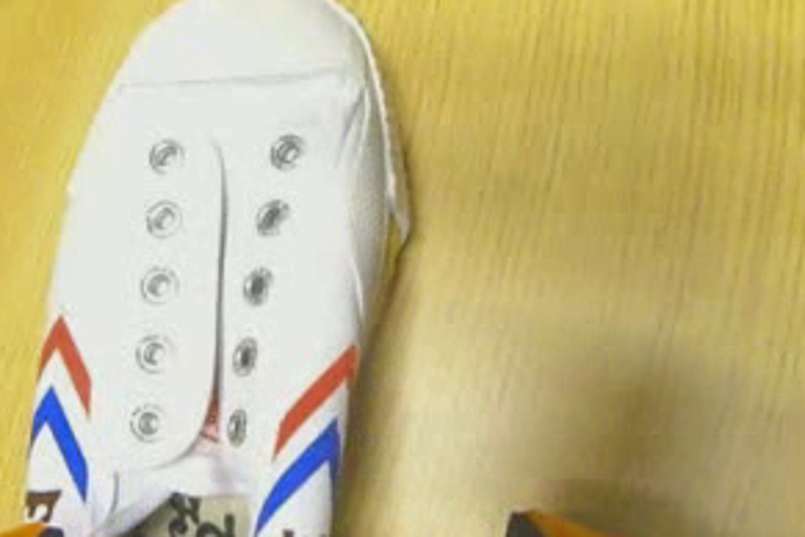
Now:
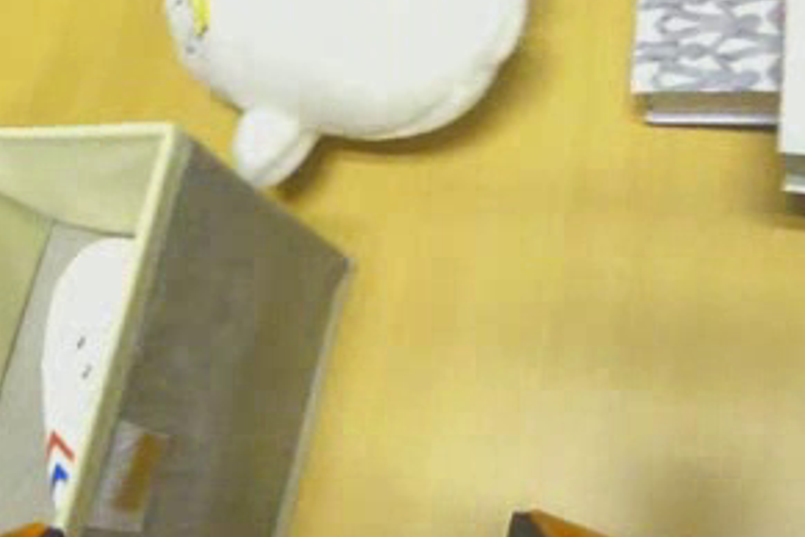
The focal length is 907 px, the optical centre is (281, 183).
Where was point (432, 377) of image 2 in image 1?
[78, 37]
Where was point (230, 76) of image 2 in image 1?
out of view
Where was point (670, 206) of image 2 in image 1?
out of view
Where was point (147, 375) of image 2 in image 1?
out of view
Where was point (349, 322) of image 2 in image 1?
out of view
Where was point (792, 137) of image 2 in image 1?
out of view
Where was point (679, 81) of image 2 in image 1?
out of view
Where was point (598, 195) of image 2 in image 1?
out of view
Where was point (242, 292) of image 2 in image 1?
out of view
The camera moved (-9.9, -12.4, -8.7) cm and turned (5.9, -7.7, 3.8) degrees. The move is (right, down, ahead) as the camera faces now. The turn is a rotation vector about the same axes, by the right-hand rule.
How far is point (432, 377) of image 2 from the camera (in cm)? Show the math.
In image 1: (78, 37)
Lens distortion: too large to triangulate
Estimated depth ≈ 40.0 cm
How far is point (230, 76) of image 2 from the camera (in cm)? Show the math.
In image 1: out of view, so can't triangulate
Estimated depth ≈ 42.9 cm
